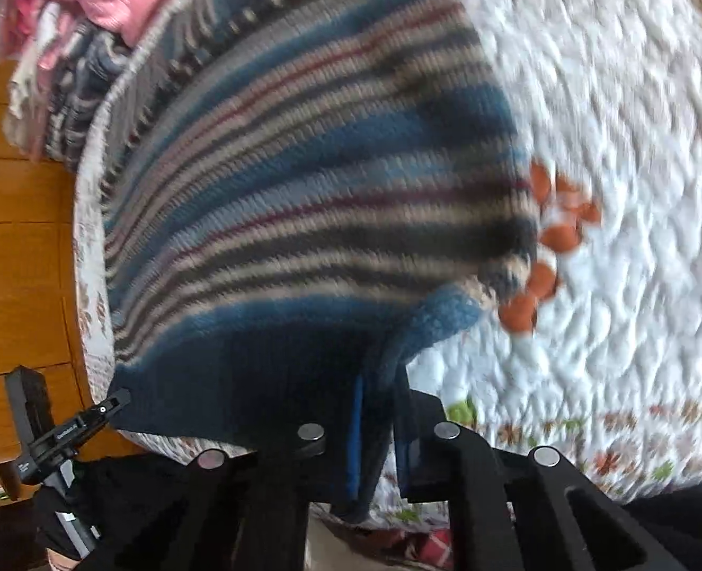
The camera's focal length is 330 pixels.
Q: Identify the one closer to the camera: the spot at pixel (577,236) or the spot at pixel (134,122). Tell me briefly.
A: Pretty sure it's the spot at pixel (577,236).
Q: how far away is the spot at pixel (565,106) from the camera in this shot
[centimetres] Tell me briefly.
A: Looks like 11.3cm.
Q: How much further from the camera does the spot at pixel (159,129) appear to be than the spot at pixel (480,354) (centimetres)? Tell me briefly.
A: Approximately 14.2cm.
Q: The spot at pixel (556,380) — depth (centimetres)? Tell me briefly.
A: It's 12.1cm away.
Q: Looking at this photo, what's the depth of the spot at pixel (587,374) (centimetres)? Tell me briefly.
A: 11.3cm from the camera.
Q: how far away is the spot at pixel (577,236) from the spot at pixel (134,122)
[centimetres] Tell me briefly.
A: roughly 48.8cm
